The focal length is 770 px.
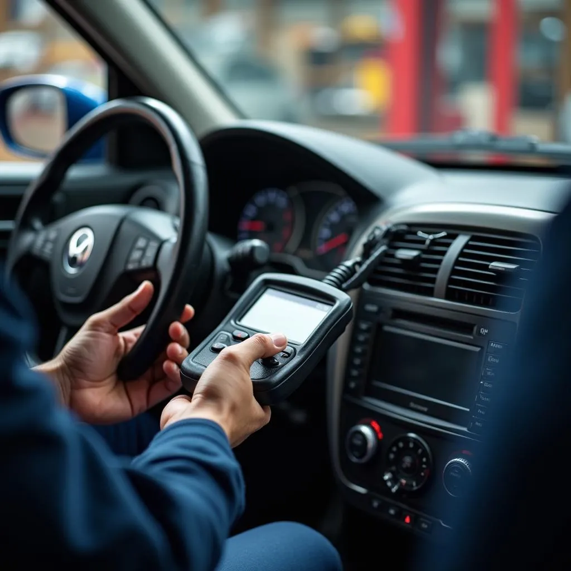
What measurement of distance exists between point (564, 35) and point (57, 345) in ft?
8.40

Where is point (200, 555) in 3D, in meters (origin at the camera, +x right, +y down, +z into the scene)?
(-0.07, 0.22, 0.63)

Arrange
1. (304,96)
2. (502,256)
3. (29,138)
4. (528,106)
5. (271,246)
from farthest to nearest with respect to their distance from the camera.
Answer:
(304,96) → (528,106) → (29,138) → (271,246) → (502,256)

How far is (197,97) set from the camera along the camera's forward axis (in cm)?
191

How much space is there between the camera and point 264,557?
1.03 m

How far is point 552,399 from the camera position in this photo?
1.97ft

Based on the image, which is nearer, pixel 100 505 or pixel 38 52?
pixel 100 505

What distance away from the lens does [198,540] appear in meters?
0.64

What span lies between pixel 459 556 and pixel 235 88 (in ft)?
10.3

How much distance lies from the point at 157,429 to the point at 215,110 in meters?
0.85

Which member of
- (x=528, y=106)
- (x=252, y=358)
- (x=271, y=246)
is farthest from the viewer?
(x=528, y=106)

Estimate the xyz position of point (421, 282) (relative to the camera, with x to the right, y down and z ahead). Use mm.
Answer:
(227, -4, 1275)

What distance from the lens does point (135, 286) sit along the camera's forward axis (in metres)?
1.33

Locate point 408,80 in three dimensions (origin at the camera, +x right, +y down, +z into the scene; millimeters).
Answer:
(592, -987, 3697)

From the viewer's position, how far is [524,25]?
3520 millimetres

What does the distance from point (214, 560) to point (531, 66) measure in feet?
11.4

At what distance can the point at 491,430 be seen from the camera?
2.14 ft

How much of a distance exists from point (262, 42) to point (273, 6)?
1.28 ft

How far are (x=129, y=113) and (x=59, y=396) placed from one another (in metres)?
0.51

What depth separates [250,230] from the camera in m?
1.79

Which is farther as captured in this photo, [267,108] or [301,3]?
[301,3]

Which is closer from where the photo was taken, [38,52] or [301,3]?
[38,52]

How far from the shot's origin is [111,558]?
55cm
